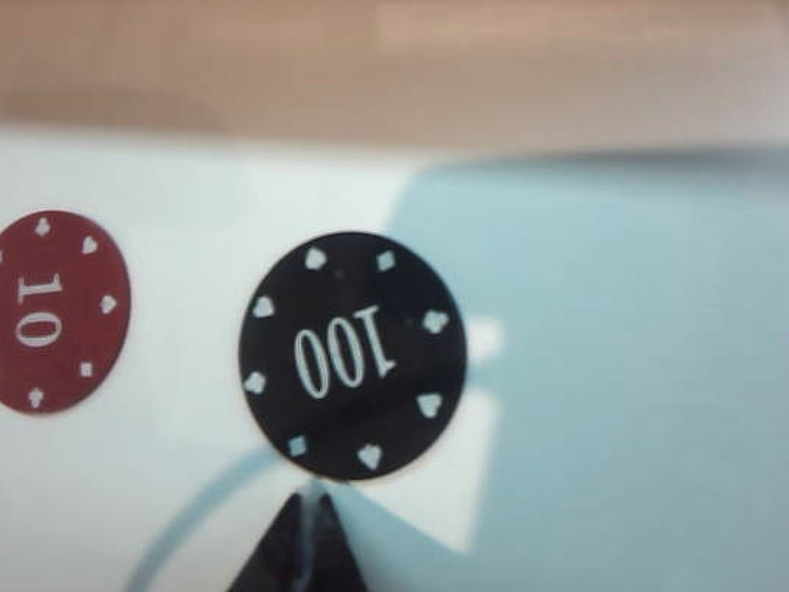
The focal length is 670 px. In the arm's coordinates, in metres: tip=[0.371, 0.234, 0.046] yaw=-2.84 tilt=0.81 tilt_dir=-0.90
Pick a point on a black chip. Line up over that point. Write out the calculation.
Black chip: pixel (353, 337)
Going straight down, the gripper lands at: (344, 483)
Offset right in the image: about 0.001 m
Offset up in the image: about 0.023 m
Image right, in the arm's axes = (cos(yaw), sin(yaw)) = (cos(-2.84), sin(-2.84)) = (-0.955, -0.297)
Image up, in the arm's axes = (-sin(yaw), cos(yaw)) = (0.297, -0.955)
Move = offset right * image right + offset up * image up = 0.001 * (-0.955, -0.297) + 0.023 * (0.297, -0.955) = (0.006, -0.022) m
Goal = tip + move = (0.371, 0.234) + (0.006, -0.022) = (0.377, 0.212) m
Length of the move = sqrt(0.006^2 + (-0.022)^2) = 0.023 m
Lined up before the move (within 0.02 m)? 0.023 >= 0.02, so no
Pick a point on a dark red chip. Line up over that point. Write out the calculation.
Dark red chip: pixel (47, 307)
Going straight down, the gripper lands at: (344, 483)
Offset right in the image: about -0.063 m
Offset up in the image: about 0.028 m
Image right, in the arm's axes = (cos(yaw), sin(yaw)) = (cos(-2.84), sin(-2.84)) = (-0.955, -0.297)
Image up, in the arm's axes = (-sin(yaw), cos(yaw)) = (0.297, -0.955)
Move = offset right * image right + offset up * image up = -0.063 * (-0.955, -0.297) + 0.028 * (0.297, -0.955) = (0.068, -0.008) m
Goal = tip + move = (0.371, 0.234) + (0.068, -0.008) = (0.439, 0.226) m
Length of the move = sqrt(0.068^2 + (-0.008)^2) = 0.068 m
Lined up before the move (within 0.02 m)? 0.068 >= 0.02, so no
